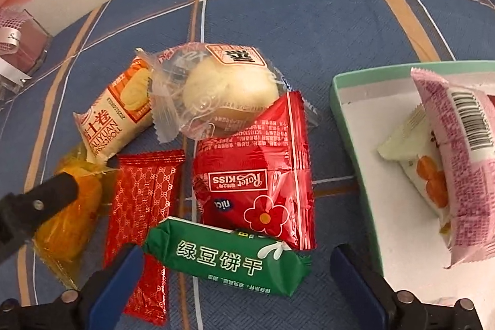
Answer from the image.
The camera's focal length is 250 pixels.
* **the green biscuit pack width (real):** 0.9 in
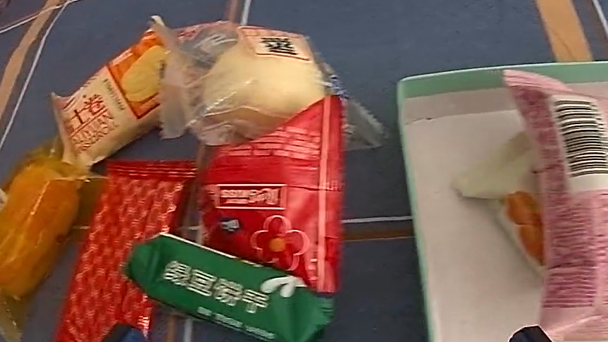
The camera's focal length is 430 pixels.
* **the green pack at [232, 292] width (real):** 0.9 in
